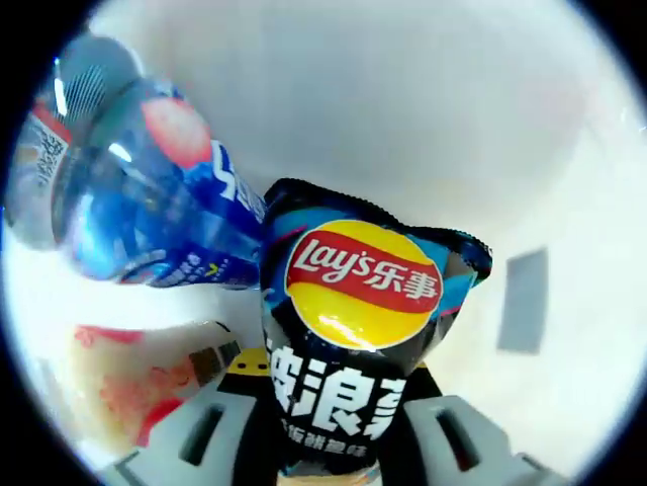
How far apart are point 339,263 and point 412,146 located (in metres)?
0.084

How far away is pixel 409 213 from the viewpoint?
0.118 m

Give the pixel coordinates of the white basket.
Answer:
(425,111)

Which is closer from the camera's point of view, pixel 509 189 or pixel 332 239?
pixel 332 239

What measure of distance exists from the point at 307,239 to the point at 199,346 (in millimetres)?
106

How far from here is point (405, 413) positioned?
0.155ft

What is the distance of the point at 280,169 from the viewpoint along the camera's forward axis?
0.424 ft

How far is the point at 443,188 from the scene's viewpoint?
0.352 feet

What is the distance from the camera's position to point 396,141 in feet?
0.349

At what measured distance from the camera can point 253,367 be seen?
75 millimetres

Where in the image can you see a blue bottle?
(152, 192)

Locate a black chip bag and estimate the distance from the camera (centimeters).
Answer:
(356, 334), 5.3 centimeters

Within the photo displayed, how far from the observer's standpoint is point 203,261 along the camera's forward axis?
2.67 inches

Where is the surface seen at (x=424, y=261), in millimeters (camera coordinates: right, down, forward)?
(32, 6, 69)

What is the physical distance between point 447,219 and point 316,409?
0.116 m

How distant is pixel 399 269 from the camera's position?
2.57 inches

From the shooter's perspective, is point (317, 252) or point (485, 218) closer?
point (317, 252)

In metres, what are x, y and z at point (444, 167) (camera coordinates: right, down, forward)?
(0.063, -0.043, 0.104)

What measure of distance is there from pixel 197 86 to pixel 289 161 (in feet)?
0.362

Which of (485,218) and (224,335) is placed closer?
(485,218)
